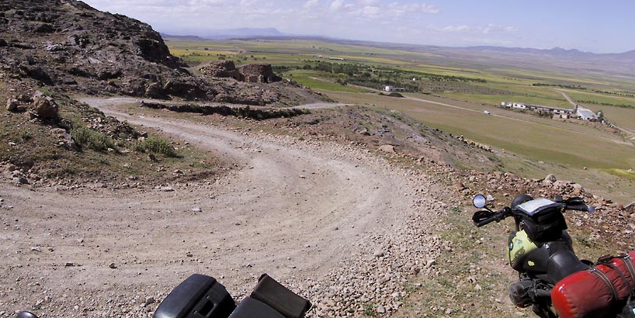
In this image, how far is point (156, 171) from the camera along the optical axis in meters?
13.5

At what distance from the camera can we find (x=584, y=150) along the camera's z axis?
181 ft

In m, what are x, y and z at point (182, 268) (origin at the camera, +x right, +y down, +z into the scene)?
(-2.66, 2.15, 8.59)

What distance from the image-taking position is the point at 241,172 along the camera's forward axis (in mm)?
14988

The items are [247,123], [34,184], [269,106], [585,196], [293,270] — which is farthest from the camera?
[269,106]

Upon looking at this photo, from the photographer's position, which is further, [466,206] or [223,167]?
[223,167]

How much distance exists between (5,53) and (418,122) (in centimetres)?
3116

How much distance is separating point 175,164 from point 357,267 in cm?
792

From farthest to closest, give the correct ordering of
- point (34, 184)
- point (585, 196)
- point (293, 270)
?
point (585, 196) → point (34, 184) → point (293, 270)

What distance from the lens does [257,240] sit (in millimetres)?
10205

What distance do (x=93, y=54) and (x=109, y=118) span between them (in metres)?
17.4

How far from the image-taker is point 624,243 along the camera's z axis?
10.1 metres

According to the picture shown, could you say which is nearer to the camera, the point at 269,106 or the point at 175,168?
the point at 175,168

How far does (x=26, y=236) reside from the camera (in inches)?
348

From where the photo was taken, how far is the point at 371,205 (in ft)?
42.2

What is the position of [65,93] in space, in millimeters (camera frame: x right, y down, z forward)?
(-14637, -3812, 25252)

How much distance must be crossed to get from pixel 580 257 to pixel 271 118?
1857 cm

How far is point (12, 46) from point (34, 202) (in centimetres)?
2460

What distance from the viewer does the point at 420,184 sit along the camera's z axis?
14.1 meters

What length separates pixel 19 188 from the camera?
10757 mm

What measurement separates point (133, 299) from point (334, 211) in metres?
6.20

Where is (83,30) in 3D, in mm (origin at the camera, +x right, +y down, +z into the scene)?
(-18824, -10333, 34892)

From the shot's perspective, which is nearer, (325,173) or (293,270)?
(293,270)
